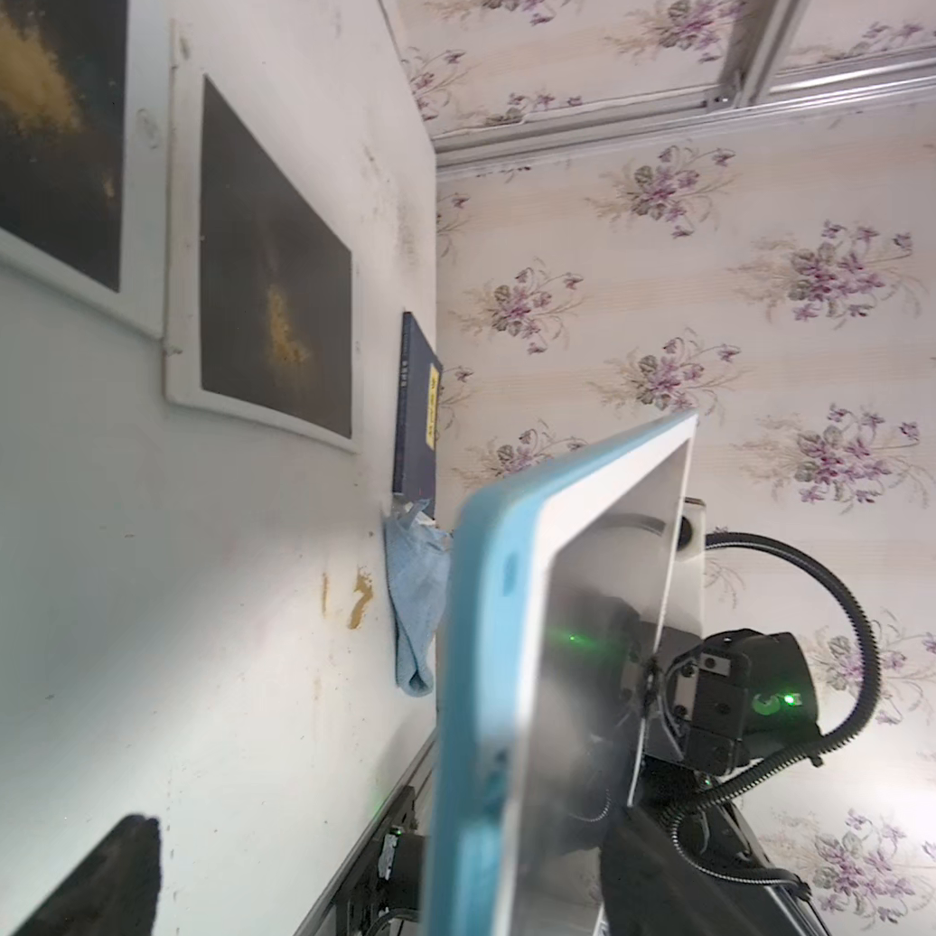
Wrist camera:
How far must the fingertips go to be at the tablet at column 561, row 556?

approximately 50 mm

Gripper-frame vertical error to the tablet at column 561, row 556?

39 mm up

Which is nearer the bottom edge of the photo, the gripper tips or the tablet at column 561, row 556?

the gripper tips

